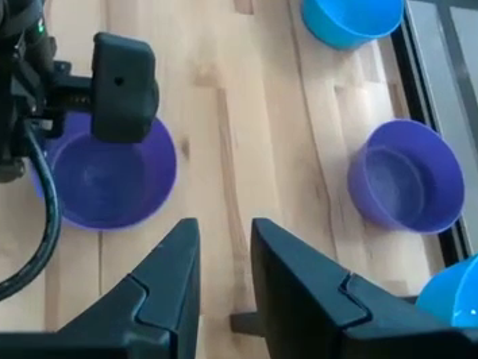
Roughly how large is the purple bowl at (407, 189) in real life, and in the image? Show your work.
Actual span ≈ 12.1 cm
Opposite edges: (350, 167), (463, 183)
Span in the image = √((463 − 350)² + (183 − 167)²) = 114 px
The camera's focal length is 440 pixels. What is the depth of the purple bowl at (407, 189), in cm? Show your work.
Depth = focal length × actual span ÷ span in the image = 440 × 12.1 ÷ 114 = 46.7 cm
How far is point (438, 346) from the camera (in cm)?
4.0
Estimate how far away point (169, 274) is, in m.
0.07
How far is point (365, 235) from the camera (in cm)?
45.0
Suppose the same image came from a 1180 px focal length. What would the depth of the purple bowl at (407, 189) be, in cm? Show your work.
Depth = focal length × actual span ÷ span in the image = 1180 × 12.1 ÷ 114 = 125.2 cm
